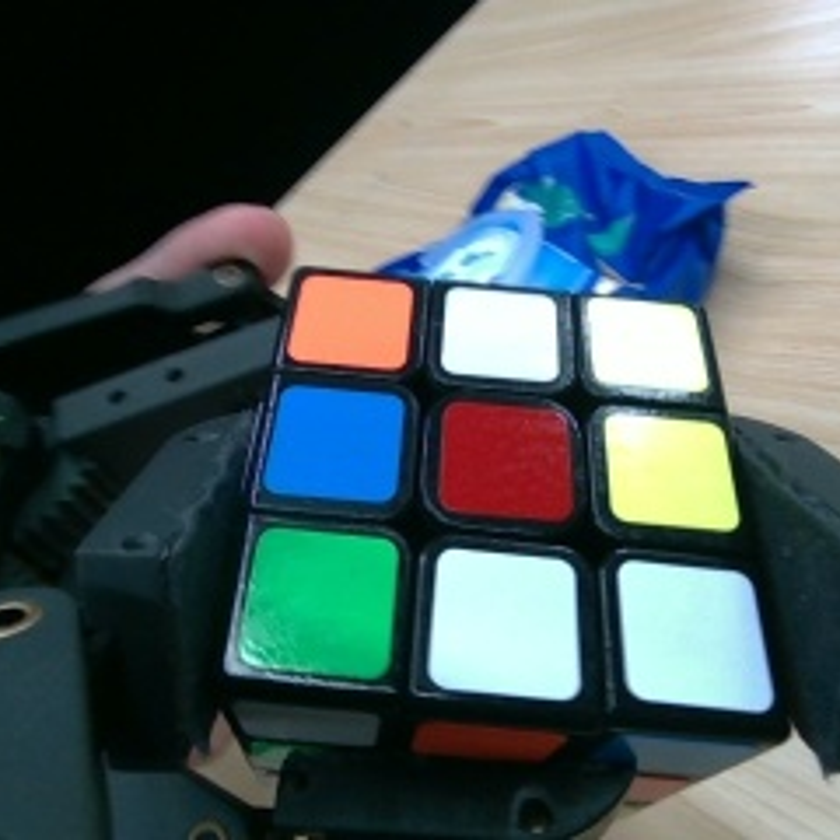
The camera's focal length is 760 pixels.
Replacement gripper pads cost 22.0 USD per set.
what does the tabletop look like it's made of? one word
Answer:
Wood
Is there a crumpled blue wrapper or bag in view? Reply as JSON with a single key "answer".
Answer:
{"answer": "yes"}
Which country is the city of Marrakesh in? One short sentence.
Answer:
Marrakesh is in Morocco.
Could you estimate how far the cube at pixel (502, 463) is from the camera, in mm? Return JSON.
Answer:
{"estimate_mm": 82}
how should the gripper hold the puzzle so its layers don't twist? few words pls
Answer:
Grip opposite sides evenly and gently
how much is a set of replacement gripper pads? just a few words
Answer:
22.0 USD per set
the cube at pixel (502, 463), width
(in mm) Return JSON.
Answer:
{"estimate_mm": 53}
